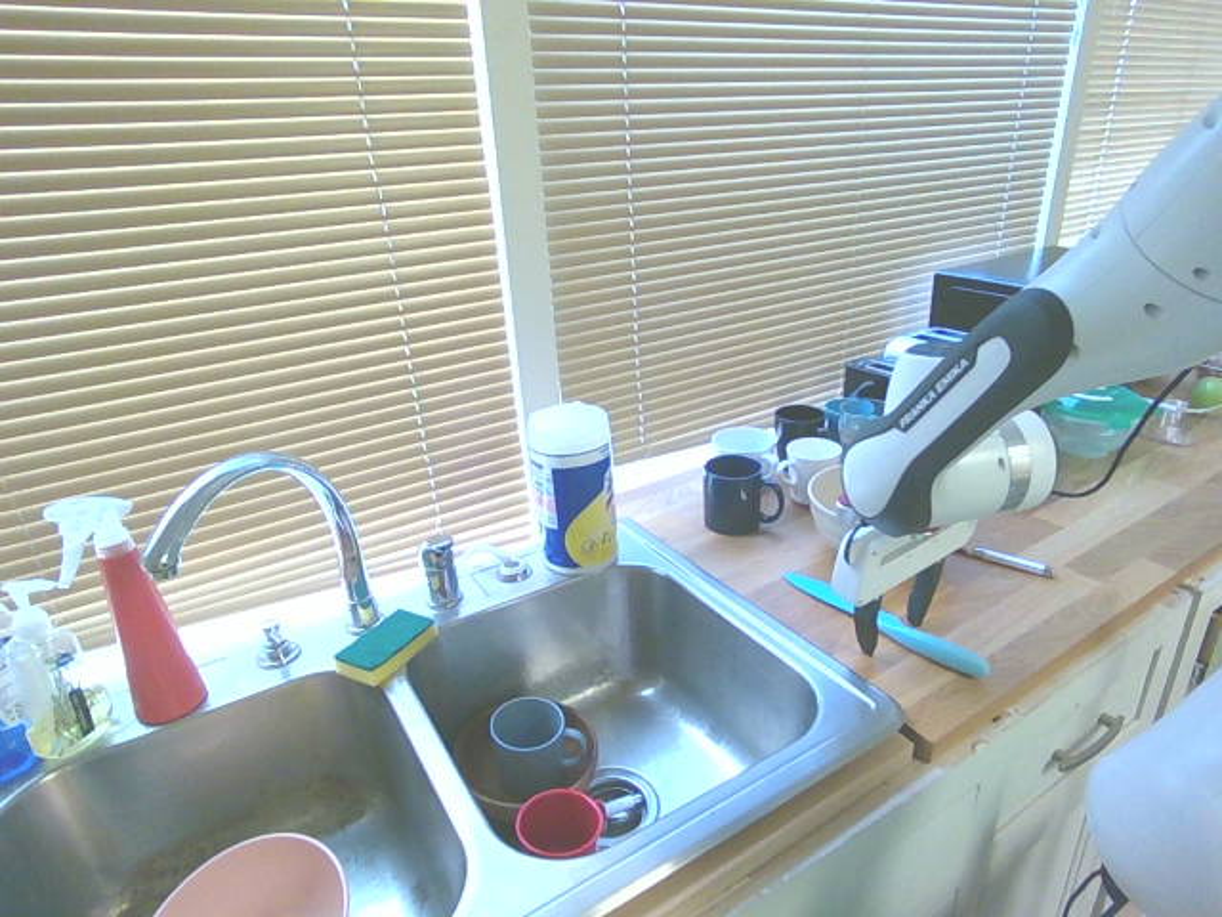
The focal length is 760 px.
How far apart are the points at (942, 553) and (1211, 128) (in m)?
0.508
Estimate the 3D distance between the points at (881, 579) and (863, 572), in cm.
3.7
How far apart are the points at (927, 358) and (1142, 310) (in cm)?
24.1
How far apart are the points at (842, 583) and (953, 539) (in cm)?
15.9
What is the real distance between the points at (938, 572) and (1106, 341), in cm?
44.1
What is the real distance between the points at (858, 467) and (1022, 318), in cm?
18.6
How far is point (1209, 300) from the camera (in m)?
0.422
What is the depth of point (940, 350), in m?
0.690
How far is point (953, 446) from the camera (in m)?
0.549
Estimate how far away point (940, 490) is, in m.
0.598
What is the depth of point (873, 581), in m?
0.762
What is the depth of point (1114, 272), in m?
0.451
